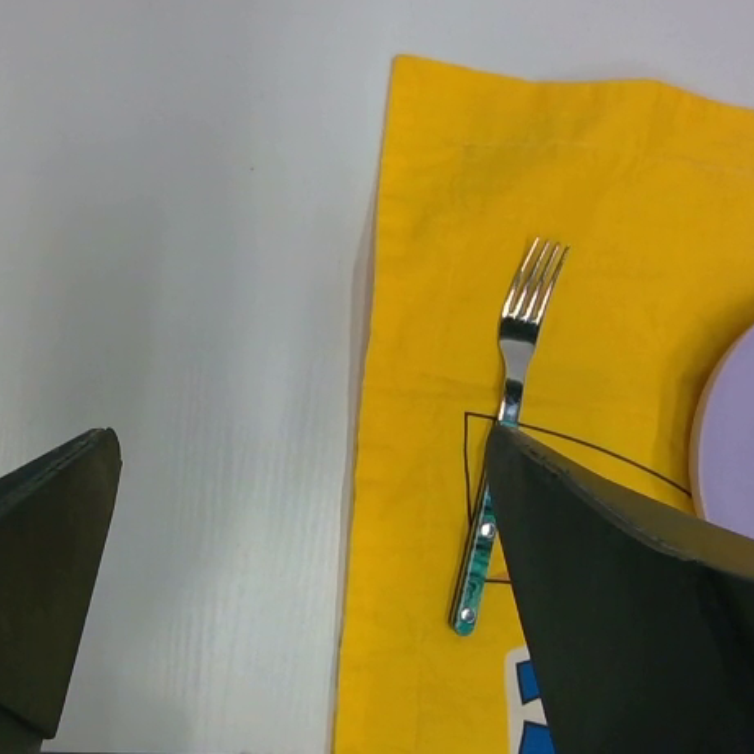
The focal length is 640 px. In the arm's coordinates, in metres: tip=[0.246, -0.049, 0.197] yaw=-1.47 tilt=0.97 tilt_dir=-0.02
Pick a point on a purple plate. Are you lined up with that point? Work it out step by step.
Purple plate: pixel (751, 435)
Going straight down, the gripper lands at: (242, 431)
Gap right in the image ~ 0.294 m
Gap up in the image ~ -0.004 m
Image right, in the arm's axes = (cos(yaw), sin(yaw)) = (cos(-1.47), sin(-1.47)) = (0.101, -0.995)
Image up, in the arm's axes = (-sin(yaw), cos(yaw)) = (0.995, 0.101)
Move = gap right * image right + gap up * image up = 0.294 * (0.101, -0.995) + (-0.004) * (0.995, 0.101) = (0.026, -0.293) m
Goal = tip + move = (0.246, -0.049) + (0.026, -0.293) = (0.272, -0.342) m
Distance to move = sqrt(0.026**2 + (-0.293)**2) = 0.294 m
Lined up (within 0.02 m)? 0.294 >= 0.02, so no
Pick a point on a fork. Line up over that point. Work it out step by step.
Fork: pixel (534, 283)
Going straight down, the gripper lands at: (242, 431)
Gap right in the image ~ 0.160 m
Gap up in the image ~ 0.080 m
Image right, in the arm's axes = (cos(yaw), sin(yaw)) = (cos(-1.47), sin(-1.47)) = (0.101, -0.995)
Image up, in the arm's axes = (-sin(yaw), cos(yaw)) = (0.995, 0.101)
Move = gap right * image right + gap up * image up = 0.160 * (0.101, -0.995) + 0.080 * (0.995, 0.101) = (0.096, -0.151) m
Goal = tip + move = (0.246, -0.049) + (0.096, -0.151) = (0.342, -0.200) m
Distance to move = sqrt(0.096**2 + (-0.151)**2) = 0.179 m
Lined up before moving (within 0.02 m)? 0.179 >= 0.02, so no
